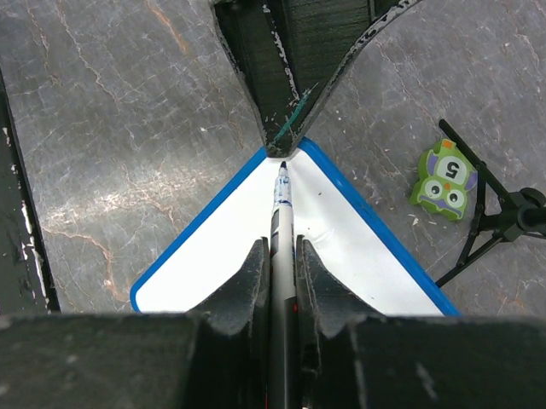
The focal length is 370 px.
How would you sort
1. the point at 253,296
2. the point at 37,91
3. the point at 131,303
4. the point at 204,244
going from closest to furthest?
the point at 253,296, the point at 204,244, the point at 131,303, the point at 37,91

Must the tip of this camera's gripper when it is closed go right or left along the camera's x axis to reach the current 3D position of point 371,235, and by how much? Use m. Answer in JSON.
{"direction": "right", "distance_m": 0.045}

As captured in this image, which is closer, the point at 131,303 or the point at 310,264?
the point at 310,264

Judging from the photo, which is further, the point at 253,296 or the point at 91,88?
the point at 91,88

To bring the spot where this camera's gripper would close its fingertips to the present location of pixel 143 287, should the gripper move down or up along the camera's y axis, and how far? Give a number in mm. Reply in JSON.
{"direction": "down", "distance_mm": 48}

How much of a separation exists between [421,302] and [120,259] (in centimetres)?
25.6

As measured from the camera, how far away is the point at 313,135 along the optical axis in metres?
0.36

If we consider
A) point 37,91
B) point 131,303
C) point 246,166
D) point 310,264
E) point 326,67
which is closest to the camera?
point 310,264

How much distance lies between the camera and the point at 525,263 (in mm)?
354

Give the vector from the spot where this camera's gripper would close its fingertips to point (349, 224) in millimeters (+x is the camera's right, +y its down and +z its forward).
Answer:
(34, -7, 40)

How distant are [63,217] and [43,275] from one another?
0.171 feet

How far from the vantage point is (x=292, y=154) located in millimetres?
191

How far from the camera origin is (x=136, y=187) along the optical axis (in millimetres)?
340

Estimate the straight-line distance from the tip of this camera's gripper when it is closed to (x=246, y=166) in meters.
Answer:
0.07

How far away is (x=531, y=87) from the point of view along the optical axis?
37.9cm

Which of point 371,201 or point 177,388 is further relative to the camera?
point 371,201

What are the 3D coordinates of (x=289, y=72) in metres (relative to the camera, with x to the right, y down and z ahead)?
(0.007, -0.057, 0.158)

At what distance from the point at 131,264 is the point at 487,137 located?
36.8 centimetres

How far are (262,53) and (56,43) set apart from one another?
29.3 cm

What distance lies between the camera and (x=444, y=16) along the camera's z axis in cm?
38.3

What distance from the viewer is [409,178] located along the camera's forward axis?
0.36 m

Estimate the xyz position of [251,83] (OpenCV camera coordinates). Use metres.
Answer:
(-0.010, -0.055, 0.167)

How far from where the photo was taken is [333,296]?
8.6cm

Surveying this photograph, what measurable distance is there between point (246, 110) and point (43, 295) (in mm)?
243

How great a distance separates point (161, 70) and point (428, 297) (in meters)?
0.31

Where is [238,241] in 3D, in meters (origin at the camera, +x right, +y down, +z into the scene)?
(-0.021, 0.023, 0.228)

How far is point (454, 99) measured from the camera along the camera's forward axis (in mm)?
371
